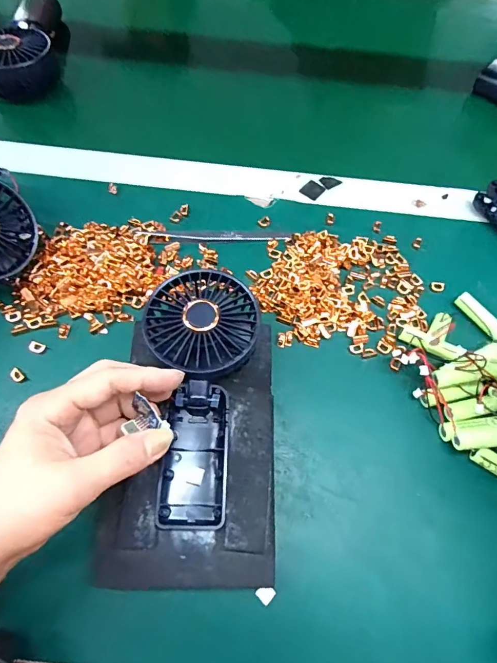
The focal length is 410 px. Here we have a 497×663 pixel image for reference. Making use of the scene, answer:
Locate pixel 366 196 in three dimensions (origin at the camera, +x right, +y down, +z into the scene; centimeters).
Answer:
(12.5, -14.2, 42.8)

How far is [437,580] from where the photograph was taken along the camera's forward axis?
28.1 centimetres

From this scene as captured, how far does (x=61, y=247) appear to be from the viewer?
387 millimetres

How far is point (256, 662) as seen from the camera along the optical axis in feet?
0.873

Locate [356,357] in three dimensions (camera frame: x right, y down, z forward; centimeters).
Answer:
(9.3, 2.3, 35.1)

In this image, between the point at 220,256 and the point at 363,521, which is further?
the point at 220,256

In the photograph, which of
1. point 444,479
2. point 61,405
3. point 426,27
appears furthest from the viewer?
point 426,27

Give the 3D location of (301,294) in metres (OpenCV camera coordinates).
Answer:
(0.048, -0.033, 0.366)

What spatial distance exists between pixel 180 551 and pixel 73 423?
111mm

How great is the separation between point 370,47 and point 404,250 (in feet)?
2.055

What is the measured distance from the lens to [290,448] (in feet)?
1.048

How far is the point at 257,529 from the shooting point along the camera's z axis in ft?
0.883

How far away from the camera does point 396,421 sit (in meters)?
0.329

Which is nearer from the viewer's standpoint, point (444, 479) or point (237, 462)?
point (237, 462)

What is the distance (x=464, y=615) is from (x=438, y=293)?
25.4 centimetres

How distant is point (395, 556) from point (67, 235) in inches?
15.45

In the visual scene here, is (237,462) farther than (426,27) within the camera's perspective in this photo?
No

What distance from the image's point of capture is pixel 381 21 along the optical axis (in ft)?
2.503

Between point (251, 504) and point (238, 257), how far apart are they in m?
0.222

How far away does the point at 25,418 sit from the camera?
9.03 inches

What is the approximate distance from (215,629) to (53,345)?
0.823 ft

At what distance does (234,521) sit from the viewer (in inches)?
10.53

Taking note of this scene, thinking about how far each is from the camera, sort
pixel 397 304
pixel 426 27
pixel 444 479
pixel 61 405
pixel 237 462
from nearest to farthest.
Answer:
pixel 61 405, pixel 237 462, pixel 444 479, pixel 397 304, pixel 426 27
